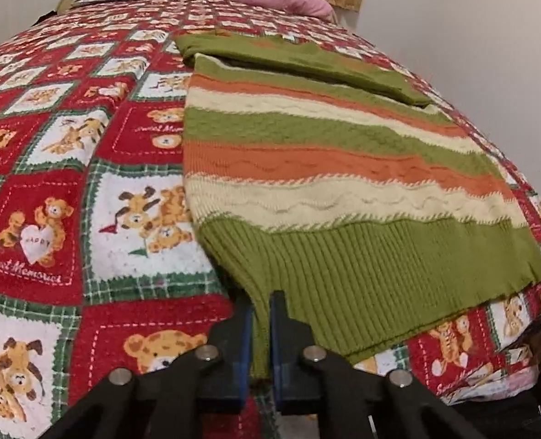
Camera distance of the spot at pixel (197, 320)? 12.0 cm.
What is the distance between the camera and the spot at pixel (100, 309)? 11.2 cm.
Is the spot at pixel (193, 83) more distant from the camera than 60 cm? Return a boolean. False
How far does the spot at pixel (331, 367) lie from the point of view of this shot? 7.1 cm.
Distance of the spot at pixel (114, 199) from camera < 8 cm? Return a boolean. False
